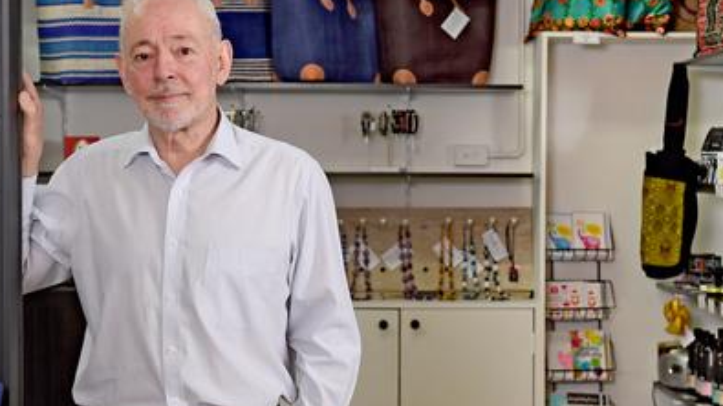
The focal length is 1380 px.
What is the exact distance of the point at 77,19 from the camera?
17.4ft

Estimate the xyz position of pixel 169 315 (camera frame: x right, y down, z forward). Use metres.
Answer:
(-0.36, 0.21, 2.56)

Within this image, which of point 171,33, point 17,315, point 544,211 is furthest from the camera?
point 544,211

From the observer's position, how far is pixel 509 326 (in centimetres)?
531

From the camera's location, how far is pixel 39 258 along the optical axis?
264cm

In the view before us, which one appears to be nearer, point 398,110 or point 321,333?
point 321,333

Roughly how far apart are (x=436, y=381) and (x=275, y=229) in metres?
2.79

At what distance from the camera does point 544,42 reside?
5.39 meters

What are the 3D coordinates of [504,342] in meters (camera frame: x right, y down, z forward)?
(0.55, 0.54, 5.31)

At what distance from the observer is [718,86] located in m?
5.71

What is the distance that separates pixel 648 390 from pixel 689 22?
154cm

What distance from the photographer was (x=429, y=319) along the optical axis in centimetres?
530

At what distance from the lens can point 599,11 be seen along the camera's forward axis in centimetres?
537

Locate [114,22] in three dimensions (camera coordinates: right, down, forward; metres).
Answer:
(-0.96, -0.70, 5.33)

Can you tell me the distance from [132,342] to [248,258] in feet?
0.88

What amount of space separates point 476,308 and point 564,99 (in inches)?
41.1

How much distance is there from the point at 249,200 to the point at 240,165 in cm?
7

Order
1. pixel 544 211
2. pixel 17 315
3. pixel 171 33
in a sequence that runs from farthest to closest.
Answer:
pixel 544 211, pixel 171 33, pixel 17 315

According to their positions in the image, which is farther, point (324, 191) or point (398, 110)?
point (398, 110)

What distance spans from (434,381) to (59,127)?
187 centimetres

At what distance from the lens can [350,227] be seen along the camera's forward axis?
567 cm

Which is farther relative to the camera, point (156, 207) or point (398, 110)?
point (398, 110)

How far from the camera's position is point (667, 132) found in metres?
4.89
